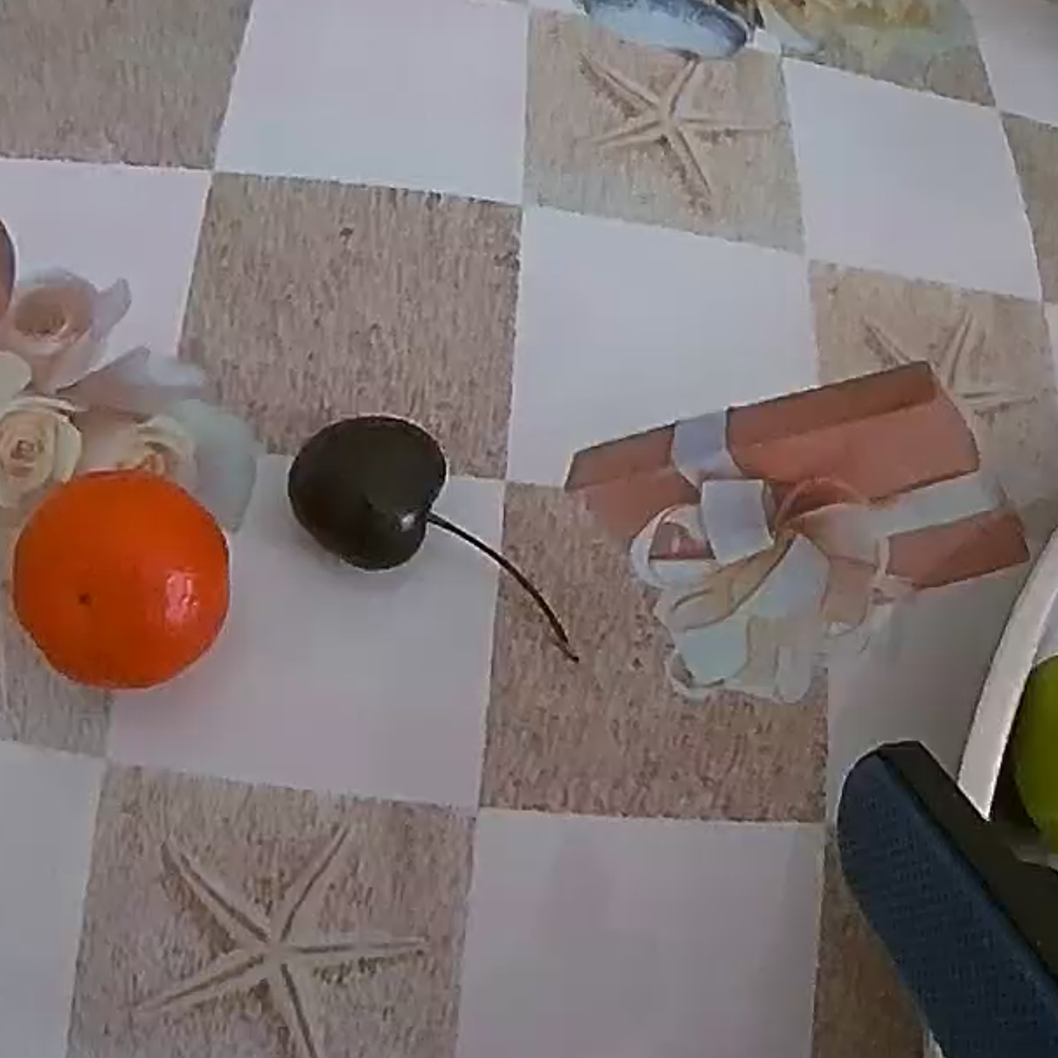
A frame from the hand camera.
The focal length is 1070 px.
- How wide does the tangerine at pixel (121,565) measure?
[1] 2.3 cm
[2] 3.5 cm
- 2
- How far does the camera sit from the tangerine at pixel (121,565)?
[1] 25.6 cm
[2] 16.4 cm
- 2
